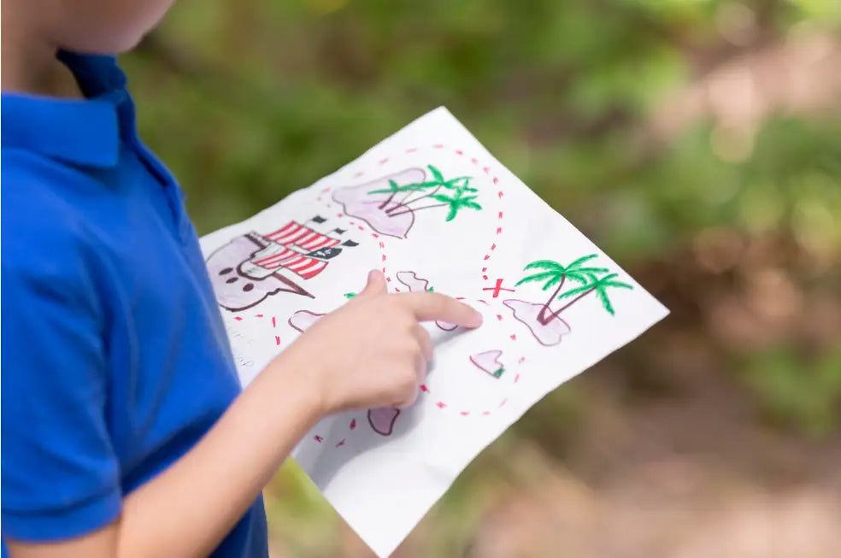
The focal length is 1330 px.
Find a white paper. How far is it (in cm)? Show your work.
Location: (420, 258)
Endpoints: (236, 357), (612, 261)
Apparent size = √((612 − 236)² + (357 − 261)²) = 388 px
Actual size ≈ 27.0 cm
Depth = focal length × actual size / apparent size = 1330 × 27.0 / 388 = 92.6 cm
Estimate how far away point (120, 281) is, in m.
0.74
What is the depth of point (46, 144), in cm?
72.7
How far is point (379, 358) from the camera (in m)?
0.82
